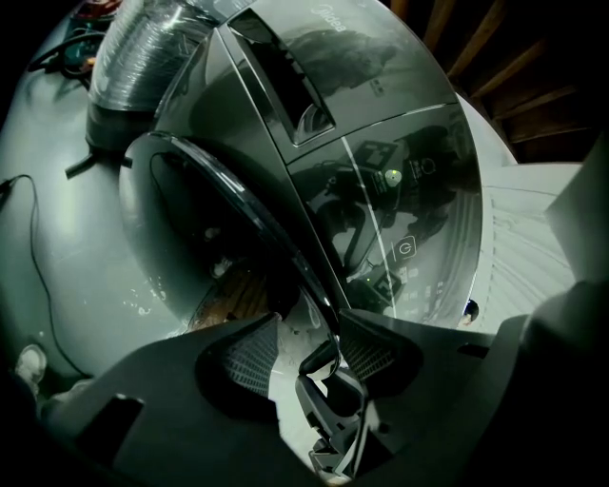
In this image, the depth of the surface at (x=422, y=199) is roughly 8.1 cm.
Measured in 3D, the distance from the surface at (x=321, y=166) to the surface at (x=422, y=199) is 7.4 cm.
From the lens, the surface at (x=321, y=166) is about 9.2 cm away.
